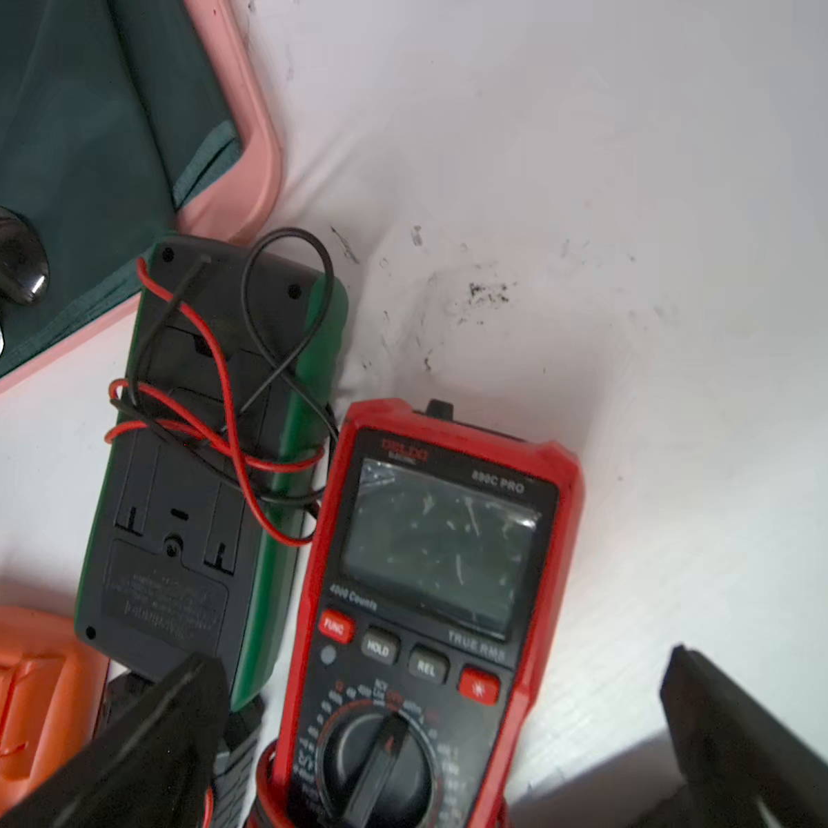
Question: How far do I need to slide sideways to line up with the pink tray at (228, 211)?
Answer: Left: 101 millimetres.

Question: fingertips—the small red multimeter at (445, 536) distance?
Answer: 48 millimetres.

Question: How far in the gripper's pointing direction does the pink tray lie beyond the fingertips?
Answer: 170 millimetres.

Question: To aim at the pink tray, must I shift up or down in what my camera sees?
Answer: Up.

